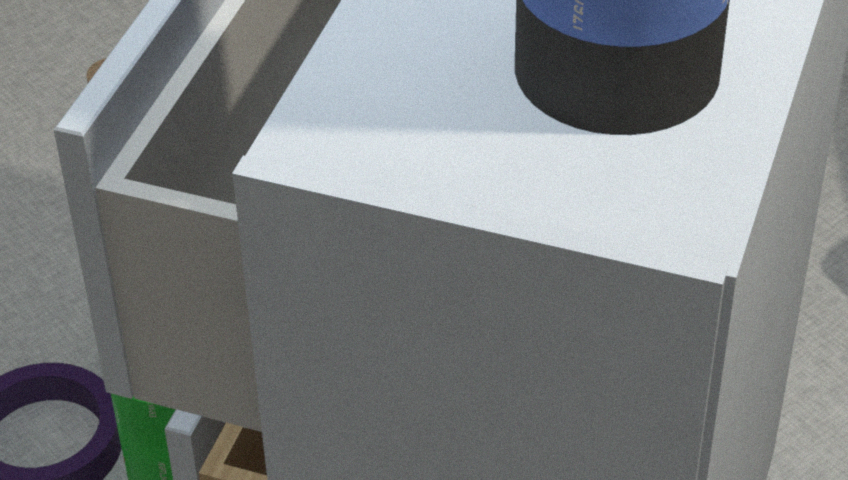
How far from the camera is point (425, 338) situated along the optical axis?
2.220 ft

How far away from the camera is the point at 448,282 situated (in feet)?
2.141

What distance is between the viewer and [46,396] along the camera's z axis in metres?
1.228

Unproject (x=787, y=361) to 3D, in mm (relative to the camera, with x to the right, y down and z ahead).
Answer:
(213, 71, 1096)

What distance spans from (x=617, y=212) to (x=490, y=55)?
0.095 meters

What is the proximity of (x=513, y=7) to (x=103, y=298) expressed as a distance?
200 mm

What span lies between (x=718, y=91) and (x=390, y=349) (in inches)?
6.00

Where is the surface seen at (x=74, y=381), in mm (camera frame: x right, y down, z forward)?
(-226, 92, 1212)

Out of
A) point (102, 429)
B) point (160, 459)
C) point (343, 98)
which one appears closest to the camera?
point (343, 98)

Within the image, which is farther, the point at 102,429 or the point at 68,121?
the point at 102,429

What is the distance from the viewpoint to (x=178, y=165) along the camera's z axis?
760 millimetres

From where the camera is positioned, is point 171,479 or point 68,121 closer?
point 68,121

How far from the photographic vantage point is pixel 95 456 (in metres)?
1.165

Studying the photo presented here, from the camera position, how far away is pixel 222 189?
0.814m

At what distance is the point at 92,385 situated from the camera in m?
1.208

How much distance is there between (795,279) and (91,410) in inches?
19.18

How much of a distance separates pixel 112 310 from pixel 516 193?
0.196m

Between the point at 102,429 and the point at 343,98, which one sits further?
the point at 102,429

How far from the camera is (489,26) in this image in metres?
0.710

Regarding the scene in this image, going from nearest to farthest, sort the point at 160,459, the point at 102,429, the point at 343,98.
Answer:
1. the point at 343,98
2. the point at 160,459
3. the point at 102,429

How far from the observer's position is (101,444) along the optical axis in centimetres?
117.2

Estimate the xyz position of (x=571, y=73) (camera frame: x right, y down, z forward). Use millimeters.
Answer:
(51, -58, 651)

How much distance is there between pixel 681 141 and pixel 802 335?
63.2 centimetres
